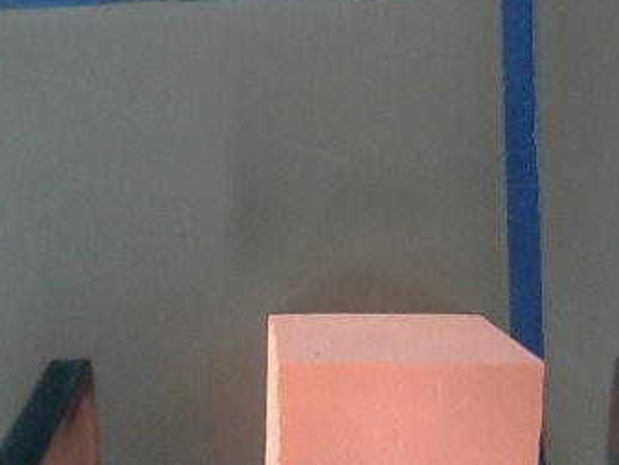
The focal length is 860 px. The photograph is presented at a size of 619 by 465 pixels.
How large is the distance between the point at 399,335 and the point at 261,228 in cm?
5.3

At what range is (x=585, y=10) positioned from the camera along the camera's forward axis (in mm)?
249

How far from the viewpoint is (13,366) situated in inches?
9.87

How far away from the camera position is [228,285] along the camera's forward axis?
0.252 meters

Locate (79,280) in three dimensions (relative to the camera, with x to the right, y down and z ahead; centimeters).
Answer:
(-6.7, 1.4, 24.9)

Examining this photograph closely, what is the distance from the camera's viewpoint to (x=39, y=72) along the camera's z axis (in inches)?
9.56

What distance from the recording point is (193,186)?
0.248 metres

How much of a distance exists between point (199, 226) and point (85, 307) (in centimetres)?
4.1

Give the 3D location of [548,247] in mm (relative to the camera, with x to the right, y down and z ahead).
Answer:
(70, 4, 256)

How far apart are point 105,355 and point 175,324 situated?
22 mm

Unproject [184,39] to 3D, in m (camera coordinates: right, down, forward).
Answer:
(-0.036, -0.056, 0.244)

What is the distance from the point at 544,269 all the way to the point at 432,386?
7.6 cm

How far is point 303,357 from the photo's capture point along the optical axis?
0.656ft

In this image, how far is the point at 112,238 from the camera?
0.249 meters

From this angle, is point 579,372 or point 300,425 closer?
point 300,425

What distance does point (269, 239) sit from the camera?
0.824 feet

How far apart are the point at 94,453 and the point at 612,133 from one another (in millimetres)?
177

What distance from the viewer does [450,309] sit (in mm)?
256

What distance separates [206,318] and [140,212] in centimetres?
3.7

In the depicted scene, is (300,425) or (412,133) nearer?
(300,425)
